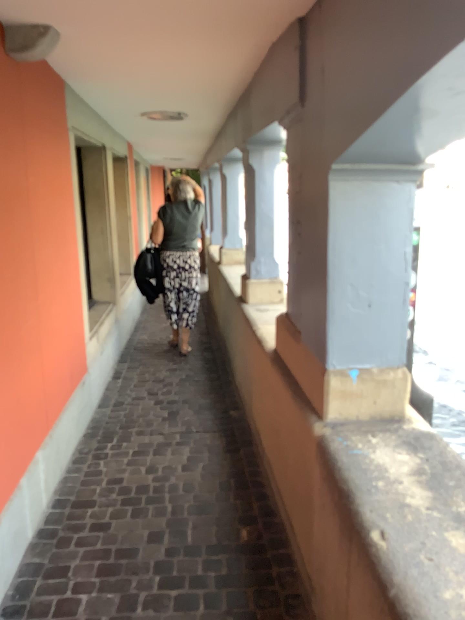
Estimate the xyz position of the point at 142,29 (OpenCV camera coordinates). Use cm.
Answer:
(-37, -114, 213)

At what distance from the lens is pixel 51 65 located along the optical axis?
2586mm

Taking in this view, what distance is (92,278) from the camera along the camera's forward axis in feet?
14.6

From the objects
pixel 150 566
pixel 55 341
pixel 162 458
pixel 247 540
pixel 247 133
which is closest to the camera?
pixel 150 566

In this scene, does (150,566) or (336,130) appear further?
(150,566)

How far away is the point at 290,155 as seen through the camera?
1916mm

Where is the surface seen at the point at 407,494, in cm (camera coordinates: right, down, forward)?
(47, 51, 136)

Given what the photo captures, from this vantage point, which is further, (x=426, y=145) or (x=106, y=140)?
(x=106, y=140)

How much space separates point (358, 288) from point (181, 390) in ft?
8.10

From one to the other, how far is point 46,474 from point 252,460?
107cm

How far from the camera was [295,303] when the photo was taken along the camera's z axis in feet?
6.48

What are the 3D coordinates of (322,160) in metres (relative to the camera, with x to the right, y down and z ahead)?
(0.30, -0.48, 1.73)

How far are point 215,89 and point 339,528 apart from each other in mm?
2723

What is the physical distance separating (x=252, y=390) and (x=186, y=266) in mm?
1898

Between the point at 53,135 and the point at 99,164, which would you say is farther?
the point at 99,164

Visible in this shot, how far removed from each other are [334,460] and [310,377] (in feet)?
1.39

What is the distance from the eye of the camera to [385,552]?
3.77 ft

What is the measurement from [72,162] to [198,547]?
2.35 meters

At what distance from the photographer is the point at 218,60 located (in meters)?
2.58

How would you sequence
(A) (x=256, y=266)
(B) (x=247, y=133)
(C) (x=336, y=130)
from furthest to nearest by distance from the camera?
1. (A) (x=256, y=266)
2. (B) (x=247, y=133)
3. (C) (x=336, y=130)

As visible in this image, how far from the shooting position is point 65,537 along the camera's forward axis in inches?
86.7

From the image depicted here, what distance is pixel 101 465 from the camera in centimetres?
278

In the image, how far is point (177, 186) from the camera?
4.52 metres
